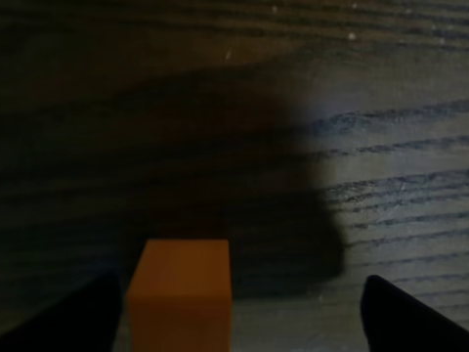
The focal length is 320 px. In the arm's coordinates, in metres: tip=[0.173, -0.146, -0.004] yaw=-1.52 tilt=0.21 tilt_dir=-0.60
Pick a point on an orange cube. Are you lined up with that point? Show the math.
Orange cube: pixel (180, 293)
Spot straight below the gripper: (235, 278)
Error right in the picture ≈ -0.014 m
Error up in the picture ≈ 0.015 m (measured parallel to the ground, though from here the point appears below the landing spot)
Picture right, in the arm's axes = (cos(yaw), sin(yaw)) = (cos(-1.52), sin(-1.52)) = (0.051, -0.999)
Picture up, in the arm's axes = (-sin(yaw), cos(yaw)) = (0.999, 0.051)
Move = error right × picture right + error up × picture up = -0.014 × (0.051, -0.999) + 0.015 × (0.999, 0.051) = (0.014, 0.015) m
Goal = tip + move = (0.173, -0.146) + (0.014, 0.015) = (0.187, -0.131) m
Length of the move = √(0.014² + 0.015²) = 0.021 m
Lined up (within 0.02 m)? 0.021 ≥ 0.02, so no
